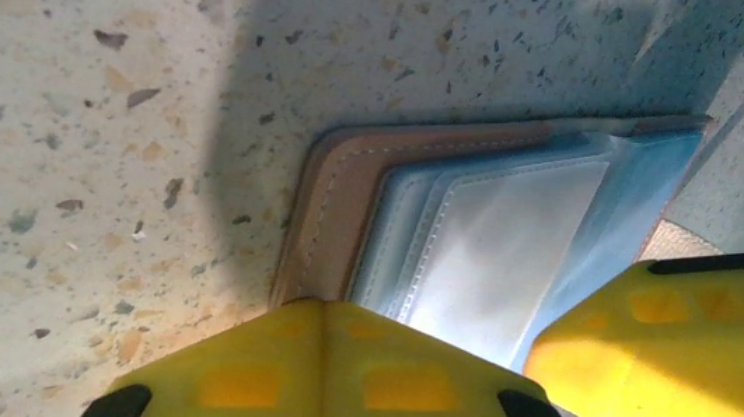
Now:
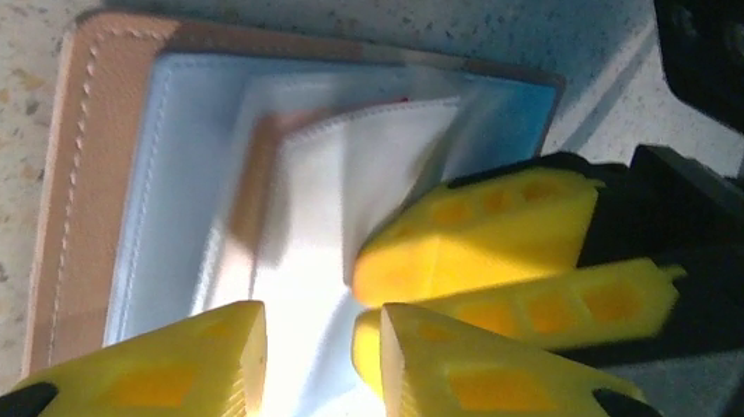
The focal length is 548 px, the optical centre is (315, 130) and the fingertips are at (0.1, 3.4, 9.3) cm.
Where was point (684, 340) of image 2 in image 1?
out of view
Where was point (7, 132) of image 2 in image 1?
[262, 246]
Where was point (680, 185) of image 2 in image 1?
out of view
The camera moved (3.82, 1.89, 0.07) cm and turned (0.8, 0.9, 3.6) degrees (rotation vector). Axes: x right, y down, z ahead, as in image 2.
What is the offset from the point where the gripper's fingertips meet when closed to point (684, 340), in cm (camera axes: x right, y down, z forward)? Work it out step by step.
Match in image 1: out of view, so can't triangulate
Estimated depth ≈ 9.0 cm
Right of the camera = (x − centre x) × depth / focal length = (684 − 315) × 9.0 / 548 = 6.1 cm
Down from the camera = (y − centre y) × depth / focal length = (340 − 130) × 9.0 / 548 = 3.4 cm
From the fingertips = (right, down, depth) − fingertips = (6.1, 3.4, 9.0) − (0.1, 3.4, 9.3) = (6.0, 0.0, -0.3) cm
Between the fingers? no
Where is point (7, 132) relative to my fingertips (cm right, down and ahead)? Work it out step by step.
Match in image 1: (262, 246)
Lens distortion: small
Without the rotation = (262, 246) rotated by (-0.8, -0.9, -3.6) degrees = (261, 258)
Shift in x = 261 − 7 = 254 px
Pixels from centre = 261 − 315 = -54 px
Depth = (focal length × move right − pixels from centre × move ahead) / shift = (548 × 3.82 − (-54) × 0.07) / 254 = (2093.36 − (-3.78)) / 254 = 2097.14 / 254 = 8.3 cm
Right of the camera = (x − centre x) × depth / focal length = (7 − 315) × 8.3 / 548 = -4.7 cm
Down from the camera = (y − centre y) × depth / focal length = (132 − 130) × 8.3 / 548 = 0.0 cm
From the fingertips = (right, down, depth) − fingertips = (-4.7, 0.0, 8.3) − (0.1, 3.4, 9.3) = (-4.8, -3.4, -1.0) cm
Between the fingers? no
